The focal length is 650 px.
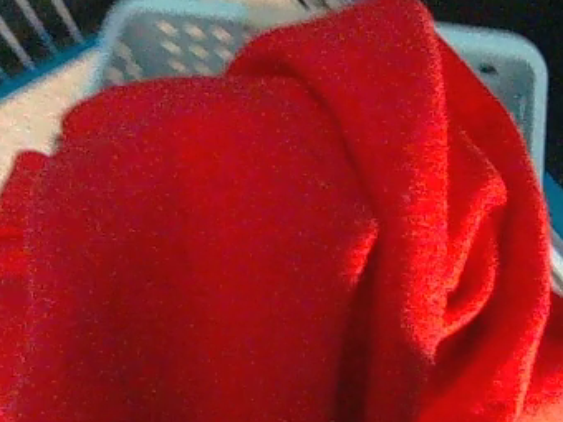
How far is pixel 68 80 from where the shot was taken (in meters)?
0.409

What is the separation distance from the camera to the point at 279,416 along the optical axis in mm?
63

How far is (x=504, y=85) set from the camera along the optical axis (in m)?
0.309

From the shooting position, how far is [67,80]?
409mm

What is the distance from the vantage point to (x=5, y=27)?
0.388 m

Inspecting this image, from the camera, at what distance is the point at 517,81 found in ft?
0.995

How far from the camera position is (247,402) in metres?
0.064
